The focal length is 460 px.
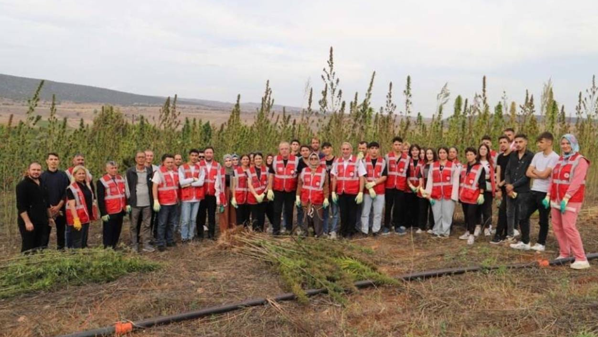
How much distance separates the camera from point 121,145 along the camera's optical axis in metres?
9.66

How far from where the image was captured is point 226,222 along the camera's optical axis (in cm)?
838

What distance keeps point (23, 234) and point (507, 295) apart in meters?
6.20

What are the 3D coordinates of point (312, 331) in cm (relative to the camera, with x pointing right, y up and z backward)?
(12, -147, -413)

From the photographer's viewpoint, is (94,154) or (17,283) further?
(94,154)

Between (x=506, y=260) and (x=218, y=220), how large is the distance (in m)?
5.74

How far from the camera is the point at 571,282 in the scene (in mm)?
5409

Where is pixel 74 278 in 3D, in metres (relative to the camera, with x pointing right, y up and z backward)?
(-2.65, -1.29, -5.42)

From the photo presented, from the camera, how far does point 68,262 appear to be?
5400 millimetres

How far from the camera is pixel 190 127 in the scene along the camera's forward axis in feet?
55.5

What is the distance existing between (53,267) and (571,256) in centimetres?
670

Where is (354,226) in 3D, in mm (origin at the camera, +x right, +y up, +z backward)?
(993, -1035, -8271)

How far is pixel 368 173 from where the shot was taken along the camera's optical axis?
8167mm

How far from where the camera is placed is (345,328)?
4.23 metres

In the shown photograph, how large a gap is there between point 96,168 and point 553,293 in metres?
8.30

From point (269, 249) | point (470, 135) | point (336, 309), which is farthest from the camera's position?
point (470, 135)

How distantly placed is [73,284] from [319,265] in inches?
113

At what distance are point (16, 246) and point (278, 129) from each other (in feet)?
21.1

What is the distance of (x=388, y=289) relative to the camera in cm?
523

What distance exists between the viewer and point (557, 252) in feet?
22.4

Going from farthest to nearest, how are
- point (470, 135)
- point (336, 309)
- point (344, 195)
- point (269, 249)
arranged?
point (470, 135) → point (344, 195) → point (269, 249) → point (336, 309)

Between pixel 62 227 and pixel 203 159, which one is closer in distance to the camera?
pixel 62 227

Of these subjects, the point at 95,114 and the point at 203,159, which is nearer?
the point at 203,159
